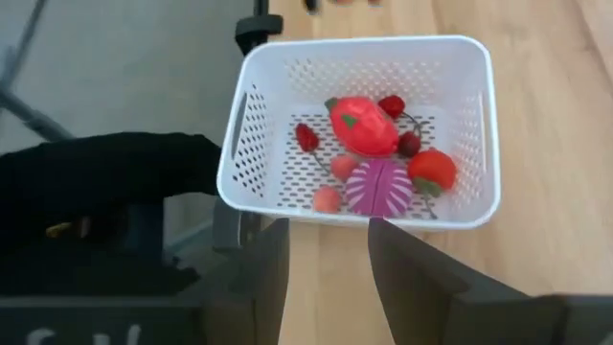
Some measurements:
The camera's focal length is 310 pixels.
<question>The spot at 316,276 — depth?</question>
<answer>282 millimetres</answer>
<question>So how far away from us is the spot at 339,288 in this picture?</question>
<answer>274 millimetres</answer>
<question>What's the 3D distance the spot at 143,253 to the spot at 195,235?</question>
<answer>428 millimetres</answer>
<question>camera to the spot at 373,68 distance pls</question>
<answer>290 millimetres</answer>
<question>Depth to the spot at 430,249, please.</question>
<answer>79 millimetres</answer>
